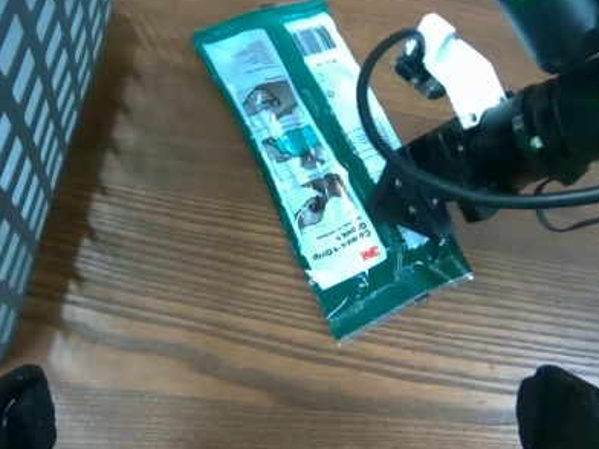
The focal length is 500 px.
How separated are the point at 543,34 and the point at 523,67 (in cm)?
29.0

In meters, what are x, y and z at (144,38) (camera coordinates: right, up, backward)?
(-0.139, 0.167, -0.440)

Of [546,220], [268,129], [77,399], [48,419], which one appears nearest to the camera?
[48,419]

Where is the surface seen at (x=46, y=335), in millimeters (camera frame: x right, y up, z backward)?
(-178, -78, -346)

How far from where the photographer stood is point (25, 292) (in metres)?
0.334

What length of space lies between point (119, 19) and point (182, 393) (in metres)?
0.329

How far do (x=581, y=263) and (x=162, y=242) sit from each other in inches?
14.36

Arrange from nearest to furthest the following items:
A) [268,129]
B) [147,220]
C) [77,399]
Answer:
[77,399] < [147,220] < [268,129]

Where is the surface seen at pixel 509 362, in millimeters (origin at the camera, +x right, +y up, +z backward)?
(169, -111, -402)

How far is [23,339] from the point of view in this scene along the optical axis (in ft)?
1.122

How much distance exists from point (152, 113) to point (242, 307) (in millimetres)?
181

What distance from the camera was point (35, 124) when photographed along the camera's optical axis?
0.284m

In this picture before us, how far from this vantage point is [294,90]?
433 mm

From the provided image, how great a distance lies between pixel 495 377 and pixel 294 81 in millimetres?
298

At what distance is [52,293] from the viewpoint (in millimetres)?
356

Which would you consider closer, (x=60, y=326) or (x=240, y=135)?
(x=60, y=326)

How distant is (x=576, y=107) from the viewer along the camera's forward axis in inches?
10.24

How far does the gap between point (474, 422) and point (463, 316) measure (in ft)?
0.263

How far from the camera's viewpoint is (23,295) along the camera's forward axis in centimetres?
33.1

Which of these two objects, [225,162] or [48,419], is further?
[225,162]

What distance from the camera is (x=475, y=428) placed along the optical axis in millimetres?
380

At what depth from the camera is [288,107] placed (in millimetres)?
426

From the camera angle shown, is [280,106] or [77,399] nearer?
[77,399]
